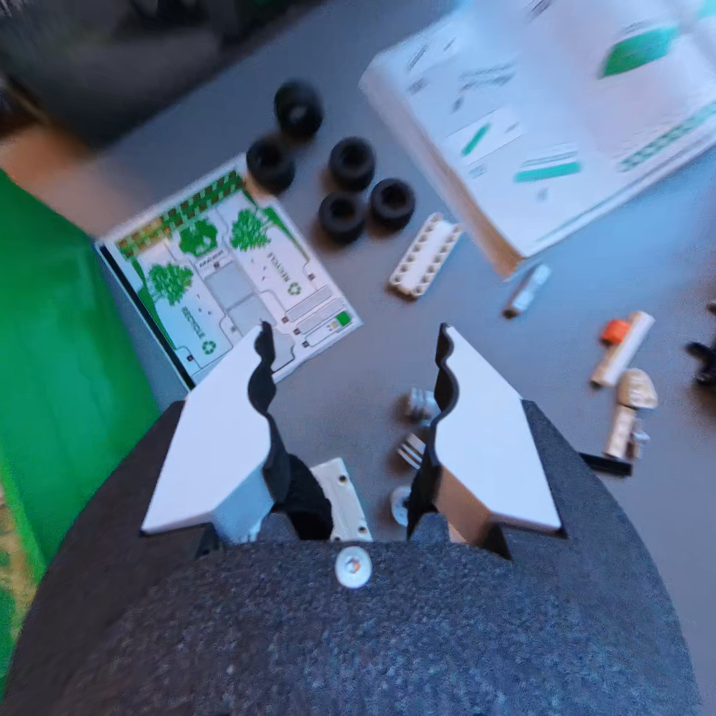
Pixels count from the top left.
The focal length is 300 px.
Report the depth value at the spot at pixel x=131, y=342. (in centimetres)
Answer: The estimated depth of the spot at pixel x=131, y=342 from the camera is 19.4 centimetres.
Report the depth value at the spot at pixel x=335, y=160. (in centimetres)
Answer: The estimated depth of the spot at pixel x=335, y=160 from the camera is 19.4 centimetres.
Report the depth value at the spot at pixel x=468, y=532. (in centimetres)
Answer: The estimated depth of the spot at pixel x=468, y=532 from the camera is 6.8 centimetres.
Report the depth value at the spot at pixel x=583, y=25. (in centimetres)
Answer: The estimated depth of the spot at pixel x=583, y=25 from the camera is 19.9 centimetres.
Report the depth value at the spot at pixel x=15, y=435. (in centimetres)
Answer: The estimated depth of the spot at pixel x=15, y=435 from the camera is 9.9 centimetres.
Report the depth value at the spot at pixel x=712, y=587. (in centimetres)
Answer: The estimated depth of the spot at pixel x=712, y=587 from the camera is 18.6 centimetres.
